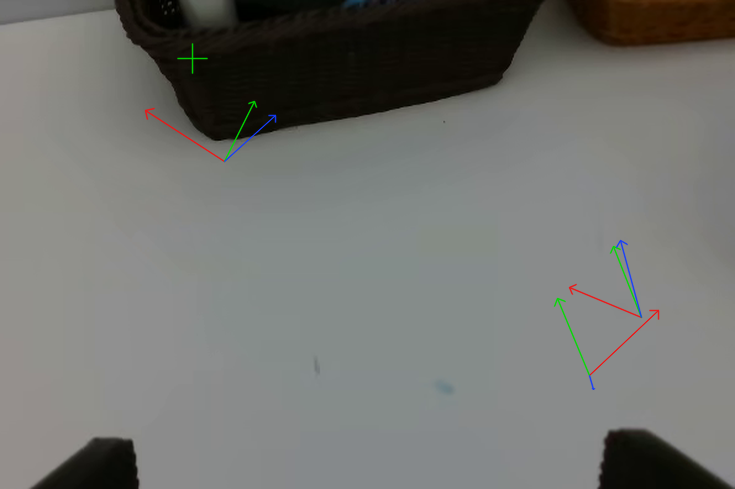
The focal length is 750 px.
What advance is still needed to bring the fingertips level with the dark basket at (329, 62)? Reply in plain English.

0.392 m in the pointing direction.

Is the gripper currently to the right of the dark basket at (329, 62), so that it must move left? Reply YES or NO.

YES.

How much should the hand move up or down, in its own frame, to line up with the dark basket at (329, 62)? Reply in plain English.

Jog 0.014 m up.

